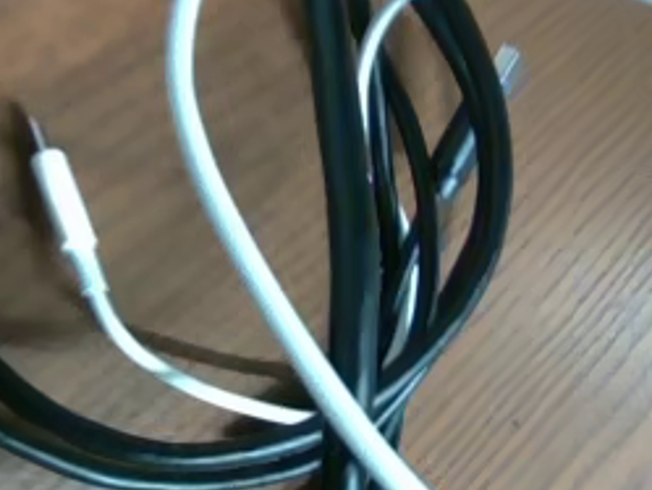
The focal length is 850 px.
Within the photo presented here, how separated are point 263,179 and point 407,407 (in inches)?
2.59

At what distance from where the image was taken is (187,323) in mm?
167

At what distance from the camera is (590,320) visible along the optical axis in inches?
10.11

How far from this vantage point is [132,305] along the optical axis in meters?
0.16

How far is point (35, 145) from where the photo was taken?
0.15m

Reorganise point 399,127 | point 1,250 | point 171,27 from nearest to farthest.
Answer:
point 1,250 < point 171,27 < point 399,127

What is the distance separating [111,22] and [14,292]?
0.182 ft

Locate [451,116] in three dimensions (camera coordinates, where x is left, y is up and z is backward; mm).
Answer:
(-31, 32, -222)

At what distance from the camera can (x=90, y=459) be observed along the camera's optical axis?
144mm

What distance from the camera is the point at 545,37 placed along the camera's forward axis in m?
0.25

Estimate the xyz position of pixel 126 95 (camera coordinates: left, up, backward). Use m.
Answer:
(0.039, 0.029, -0.164)

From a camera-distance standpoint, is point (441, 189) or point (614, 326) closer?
point (441, 189)

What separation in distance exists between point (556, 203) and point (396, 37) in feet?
0.24

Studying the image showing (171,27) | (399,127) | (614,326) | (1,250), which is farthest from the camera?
(614,326)

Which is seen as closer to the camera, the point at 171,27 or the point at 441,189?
the point at 171,27

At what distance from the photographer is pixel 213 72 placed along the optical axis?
177 millimetres

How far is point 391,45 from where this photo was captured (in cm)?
21.0

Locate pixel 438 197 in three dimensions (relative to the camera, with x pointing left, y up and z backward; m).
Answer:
(-0.026, 0.011, -0.205)

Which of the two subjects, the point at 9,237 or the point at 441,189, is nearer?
the point at 9,237

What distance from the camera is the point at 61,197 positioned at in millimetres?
148

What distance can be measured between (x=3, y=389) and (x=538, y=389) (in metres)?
0.15

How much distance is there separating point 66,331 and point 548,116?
15.8 centimetres
